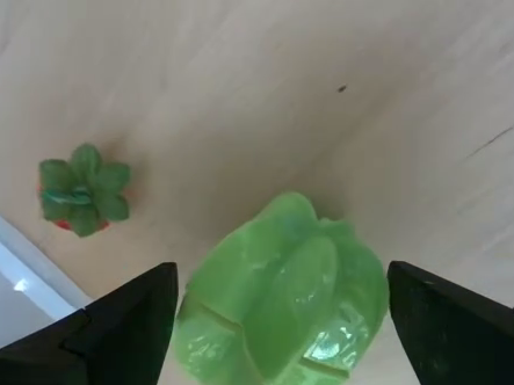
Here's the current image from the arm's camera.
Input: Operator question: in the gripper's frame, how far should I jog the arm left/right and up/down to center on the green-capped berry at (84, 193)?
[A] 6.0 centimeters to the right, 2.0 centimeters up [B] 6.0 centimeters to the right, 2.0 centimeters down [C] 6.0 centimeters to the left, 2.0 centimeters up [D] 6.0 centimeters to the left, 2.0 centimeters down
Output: [C] 6.0 centimeters to the left, 2.0 centimeters up
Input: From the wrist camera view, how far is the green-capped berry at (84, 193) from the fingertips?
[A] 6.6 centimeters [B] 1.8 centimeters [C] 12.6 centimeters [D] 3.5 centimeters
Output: [A] 6.6 centimeters
